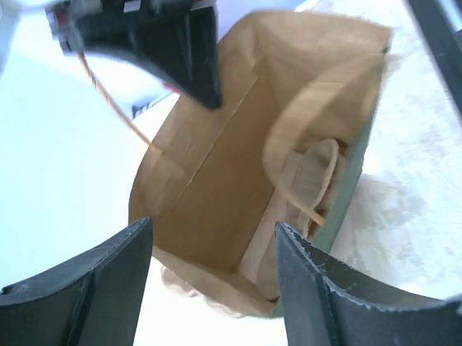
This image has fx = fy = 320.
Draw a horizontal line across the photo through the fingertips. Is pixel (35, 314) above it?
No.
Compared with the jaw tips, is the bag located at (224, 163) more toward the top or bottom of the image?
Top.
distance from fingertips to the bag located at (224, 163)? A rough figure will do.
16 centimetres.
